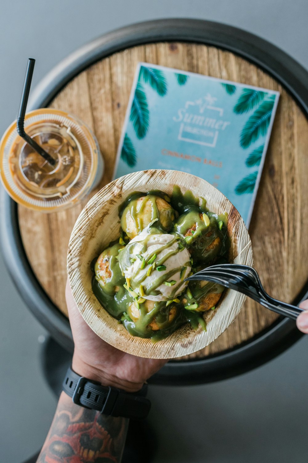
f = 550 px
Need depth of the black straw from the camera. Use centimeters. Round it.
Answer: 54 centimeters.
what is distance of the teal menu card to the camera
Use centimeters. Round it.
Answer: 62 centimeters.
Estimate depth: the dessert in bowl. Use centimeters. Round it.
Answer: 44 centimeters.
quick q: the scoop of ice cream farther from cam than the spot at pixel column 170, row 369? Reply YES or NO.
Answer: NO.
